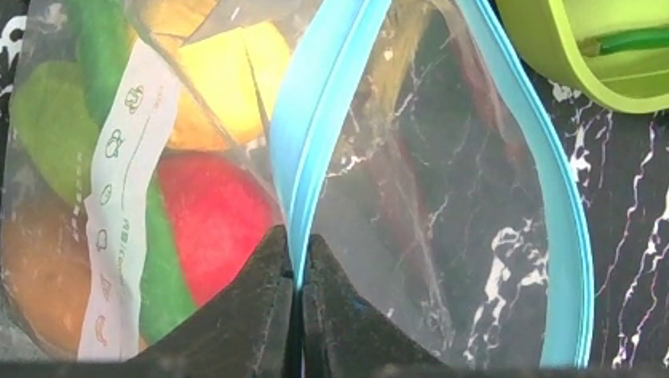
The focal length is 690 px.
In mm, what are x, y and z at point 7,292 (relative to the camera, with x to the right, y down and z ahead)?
(-165, 52, 341)

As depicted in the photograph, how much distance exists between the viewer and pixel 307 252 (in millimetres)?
128

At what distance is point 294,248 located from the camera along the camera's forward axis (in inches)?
4.87

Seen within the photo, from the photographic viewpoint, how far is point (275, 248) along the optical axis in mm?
131

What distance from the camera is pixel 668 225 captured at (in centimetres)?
52.7

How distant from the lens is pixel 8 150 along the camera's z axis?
331 millimetres

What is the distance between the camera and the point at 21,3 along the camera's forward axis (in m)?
0.330

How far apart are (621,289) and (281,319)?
47.1cm

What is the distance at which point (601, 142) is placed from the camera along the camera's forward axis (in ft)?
1.613

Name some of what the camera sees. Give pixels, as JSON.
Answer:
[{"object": "blue-teal zipper", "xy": [329, 47]}, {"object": "white label", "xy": [122, 190]}]

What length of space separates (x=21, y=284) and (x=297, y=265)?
0.264 m

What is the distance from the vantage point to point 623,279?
0.515 meters

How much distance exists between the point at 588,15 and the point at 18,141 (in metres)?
0.368

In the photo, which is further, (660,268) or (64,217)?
(660,268)

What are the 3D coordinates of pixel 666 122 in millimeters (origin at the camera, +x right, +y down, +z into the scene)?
(244, -50, 516)

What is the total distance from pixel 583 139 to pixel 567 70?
0.112 metres
